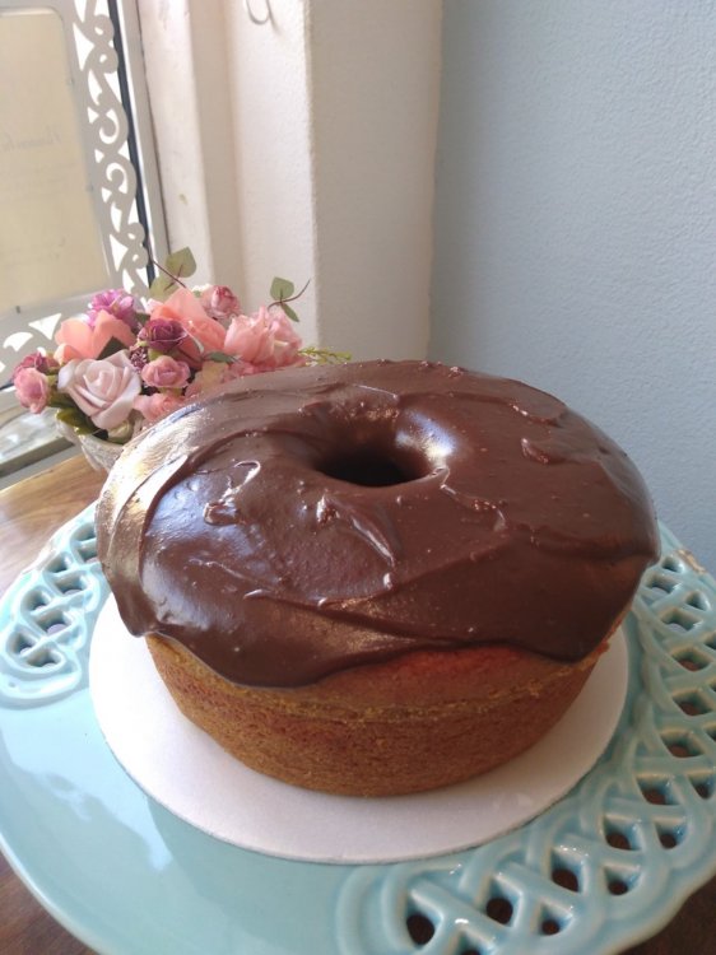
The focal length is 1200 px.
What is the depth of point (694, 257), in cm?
83.9
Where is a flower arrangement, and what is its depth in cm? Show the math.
Location: (158, 353)
Opposite edges: (15, 391), (296, 315)
Size in the image = √((296 - 15)² + (391 - 315)²) = 291 px
Real size ≈ 17.8 cm
Depth = focal length · real size / size in the image = 1200 · 17.8 / 291 = 73.4 cm
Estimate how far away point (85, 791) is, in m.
0.544
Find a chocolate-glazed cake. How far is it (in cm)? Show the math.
Location: (376, 568)
Opposite edges: (105, 568), (655, 553)
Size in the image = √((655 - 105)² + (568 - 553)²) = 550 px
Real size ≈ 24.3 cm
Depth = focal length · real size / size in the image = 1200 · 24.3 / 550 = 53.0 cm
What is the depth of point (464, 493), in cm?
53.1
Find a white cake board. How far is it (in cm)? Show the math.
Location: (326, 815)
Opposite edges: (112, 750), (567, 788)
Size in the image = √((567 - 112)² + (788 - 750)²) = 457 px
Real size ≈ 20.9 cm
Depth = focal length · real size / size in the image = 1200 · 20.9 / 457 = 54.9 cm
